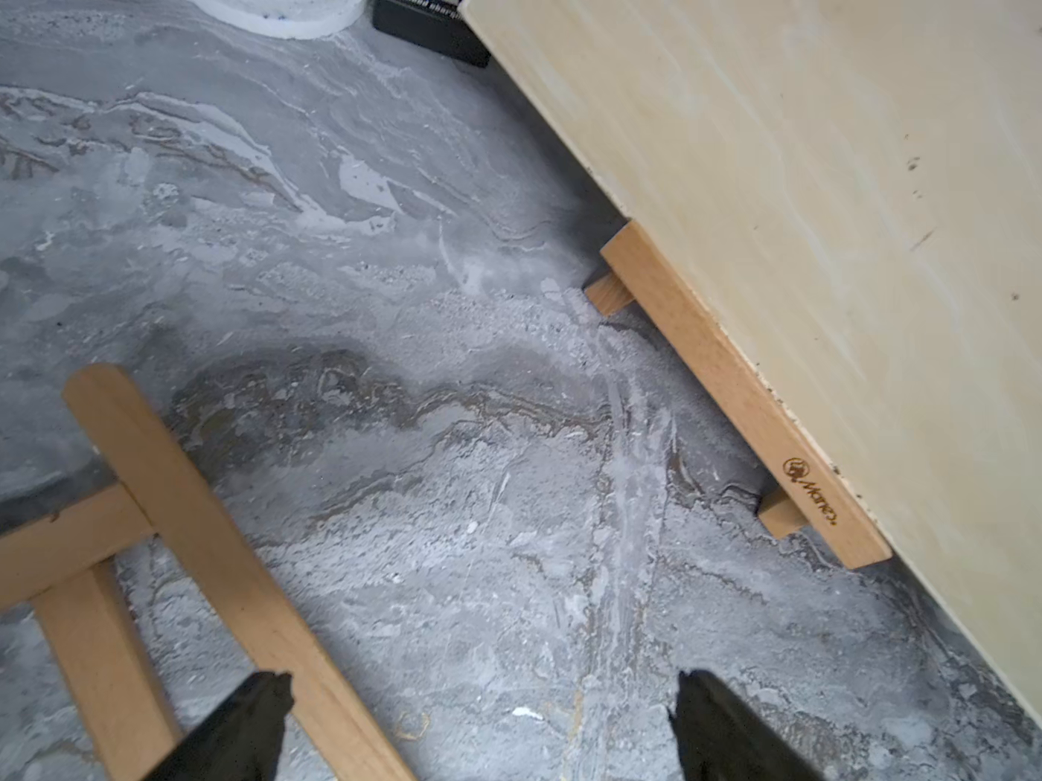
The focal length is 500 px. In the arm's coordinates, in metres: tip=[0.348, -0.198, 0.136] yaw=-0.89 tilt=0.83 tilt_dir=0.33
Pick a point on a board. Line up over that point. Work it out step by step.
Board: at (916, 184)
Where the gripper would land: (380, 641)
Error right in the picture ≈ 0.171 m
Error up in the picture ≈ 0.156 m
Picture right, in the arm's axes = (cos(yaw), sin(yaw)) = (cos(-0.89), sin(-0.89)) = (0.629, -0.777)
Picture up, in the arm's axes = (-sin(yaw), cos(yaw)) = (0.777, 0.629)
Move = error right × picture right + error up × picture up = 0.171 × (0.629, -0.777) + 0.156 × (0.777, 0.629) = (0.229, -0.035) m
New position = tip + move = (0.348, -0.198) + (0.229, -0.035) = (0.577, -0.233) m
Length of the move = √(0.229² + (-0.035)²) = 0.232 m
Already lined up (within 0.02 m)? 0.232 ≥ 0.02, so no
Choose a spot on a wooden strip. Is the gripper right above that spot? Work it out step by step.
Wooden strip: at (112, 410)
Where the gripper would land: (380, 641)
Error right in the picture ≈ -0.097 m
Error up in the picture ≈ 0.072 m
Picture right, in the arm's axes = (cos(yaw), sin(yaw)) = (cos(-0.89), sin(-0.89)) = (0.629, -0.777)
Picture up, in the arm's axes = (-sin(yaw), cos(yaw)) = (0.777, 0.629)
Move = error right × picture right + error up × picture up = -0.097 × (0.629, -0.777) + 0.072 × (0.777, 0.629) = (-0.005, 0.121) m
New position = tip + move = (0.348, -0.198) + (-0.005, 0.121) = (0.343, -0.077) m
Length of the move = √((-0.005)² + 0.121²) = 0.121 m
Lined up (within 0.02 m)? 0.121 ≥ 0.02, so no
